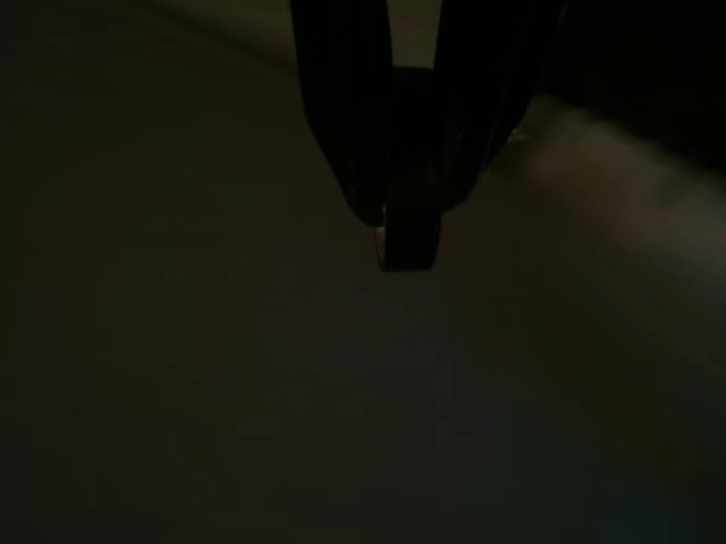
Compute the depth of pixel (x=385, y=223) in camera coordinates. 9.0 centimetres
